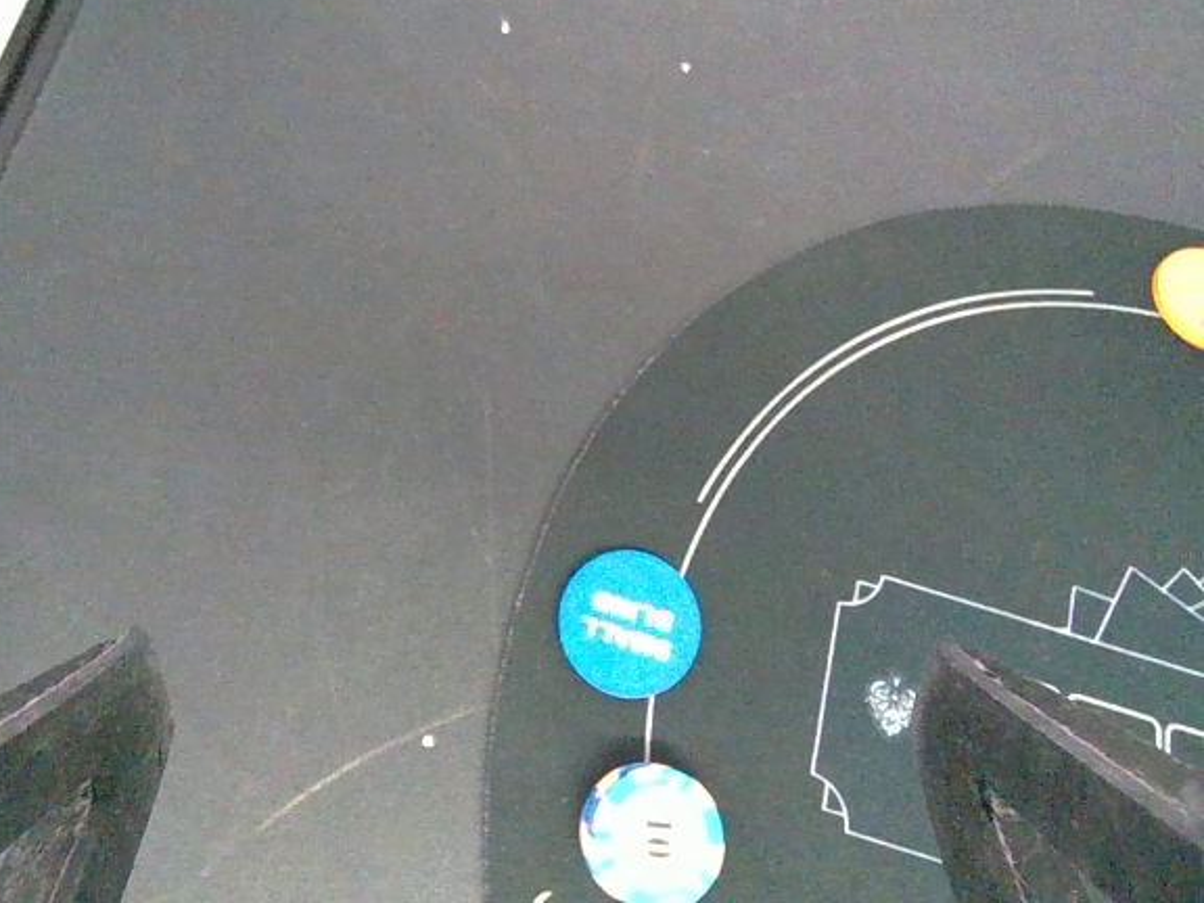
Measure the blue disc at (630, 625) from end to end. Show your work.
Real size: about 4.8 cm
Edges: (577, 572), (682, 677)
Size in pixels = sqrt((682 - 577)^2 + (677 - 572)^2) = 148 px
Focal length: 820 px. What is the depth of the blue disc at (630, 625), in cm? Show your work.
Distance from the camera = focal length * real size / size in pixels = 820 * 4.8 / 148 = 26.6 cm
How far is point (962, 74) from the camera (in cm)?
38.9
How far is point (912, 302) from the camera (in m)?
0.336
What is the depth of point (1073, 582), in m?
0.297
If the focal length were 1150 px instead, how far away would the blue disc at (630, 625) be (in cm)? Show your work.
Distance from the camera = focal length * real size / size in pixels = 1150 * 4.8 / 148 = 37.3 cm
